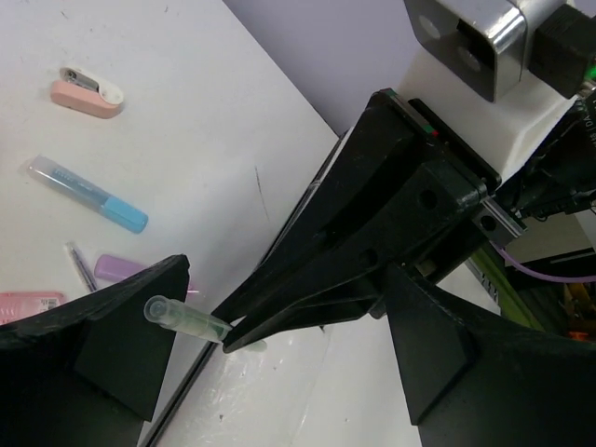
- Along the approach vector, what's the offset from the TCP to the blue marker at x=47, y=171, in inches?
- 7.0 inches.
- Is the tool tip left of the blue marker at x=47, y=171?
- No.
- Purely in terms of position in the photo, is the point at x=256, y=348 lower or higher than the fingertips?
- Lower.
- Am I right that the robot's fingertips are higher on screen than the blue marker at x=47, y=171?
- No.
